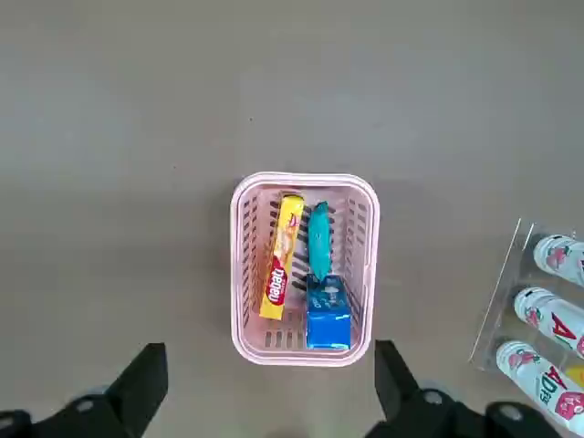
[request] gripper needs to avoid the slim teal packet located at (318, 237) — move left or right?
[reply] left
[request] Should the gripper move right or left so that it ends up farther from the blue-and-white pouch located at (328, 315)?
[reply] left
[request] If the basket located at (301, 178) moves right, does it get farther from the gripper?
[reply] yes
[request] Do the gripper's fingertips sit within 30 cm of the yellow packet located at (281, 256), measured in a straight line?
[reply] no
